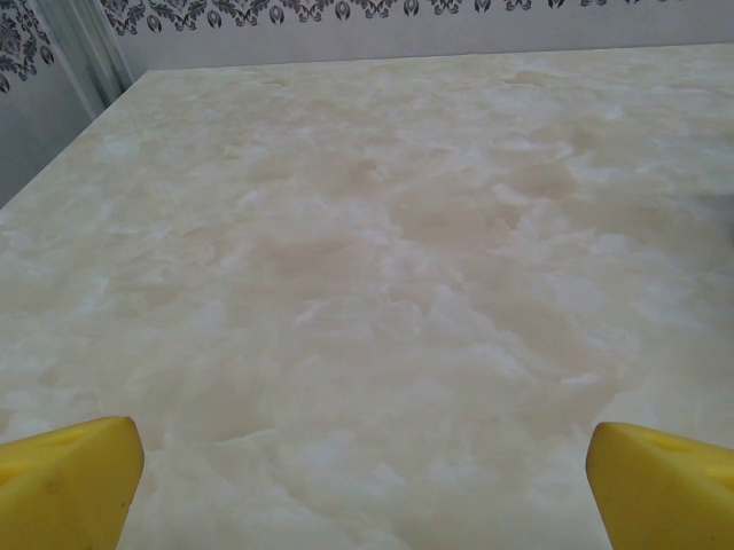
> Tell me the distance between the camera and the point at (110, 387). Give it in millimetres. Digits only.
193
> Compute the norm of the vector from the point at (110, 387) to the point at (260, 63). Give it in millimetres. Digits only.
354
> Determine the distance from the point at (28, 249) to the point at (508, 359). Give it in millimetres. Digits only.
277
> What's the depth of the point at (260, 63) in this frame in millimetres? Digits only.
437
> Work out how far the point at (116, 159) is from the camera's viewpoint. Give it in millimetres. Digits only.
333
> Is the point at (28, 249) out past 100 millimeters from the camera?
Yes.
